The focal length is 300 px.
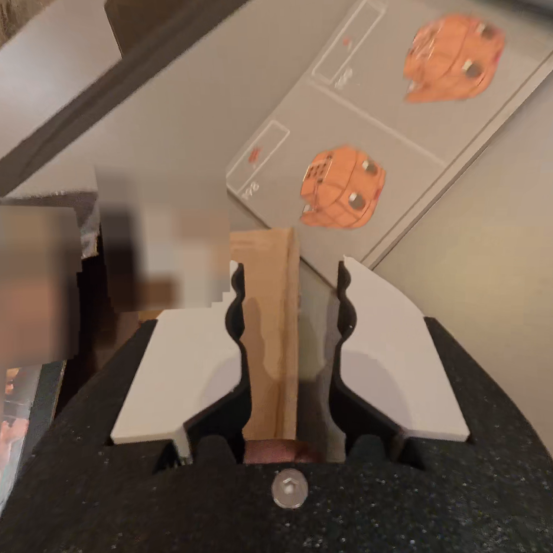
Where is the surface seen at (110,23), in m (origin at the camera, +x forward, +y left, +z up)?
(0.310, 0.161, 0.246)

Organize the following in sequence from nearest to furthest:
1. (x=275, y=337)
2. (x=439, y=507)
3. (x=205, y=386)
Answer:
(x=439, y=507) < (x=205, y=386) < (x=275, y=337)

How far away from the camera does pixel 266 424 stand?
0.491ft

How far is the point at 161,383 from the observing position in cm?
7.3

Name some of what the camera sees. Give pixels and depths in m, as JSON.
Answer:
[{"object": "grey table", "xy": [534, 314], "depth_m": 0.141}]

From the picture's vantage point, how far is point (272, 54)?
231mm

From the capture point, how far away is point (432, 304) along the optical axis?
0.159m

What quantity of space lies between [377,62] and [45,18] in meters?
0.385

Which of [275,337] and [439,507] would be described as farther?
[275,337]

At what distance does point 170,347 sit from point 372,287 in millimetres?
68

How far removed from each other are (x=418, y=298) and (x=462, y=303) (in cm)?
2.2

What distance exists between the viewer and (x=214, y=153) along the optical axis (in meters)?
0.233

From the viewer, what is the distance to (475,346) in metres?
0.148

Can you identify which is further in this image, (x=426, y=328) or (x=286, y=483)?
(x=426, y=328)

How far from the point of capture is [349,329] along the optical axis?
0.302 ft

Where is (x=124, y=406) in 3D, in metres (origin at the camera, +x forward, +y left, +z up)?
(0.068, 0.034, -0.029)

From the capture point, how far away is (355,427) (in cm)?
7.0

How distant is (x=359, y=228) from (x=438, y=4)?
145 mm
